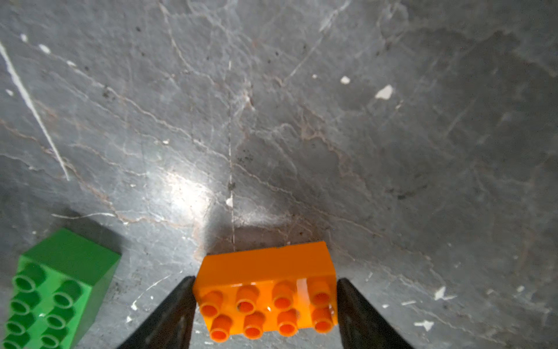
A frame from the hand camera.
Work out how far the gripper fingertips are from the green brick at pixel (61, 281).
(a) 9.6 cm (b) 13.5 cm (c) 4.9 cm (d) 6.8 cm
(a) 9.6 cm
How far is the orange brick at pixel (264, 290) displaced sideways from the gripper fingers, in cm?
0.3 cm to the left.
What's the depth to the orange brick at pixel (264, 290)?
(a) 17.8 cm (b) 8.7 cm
(b) 8.7 cm
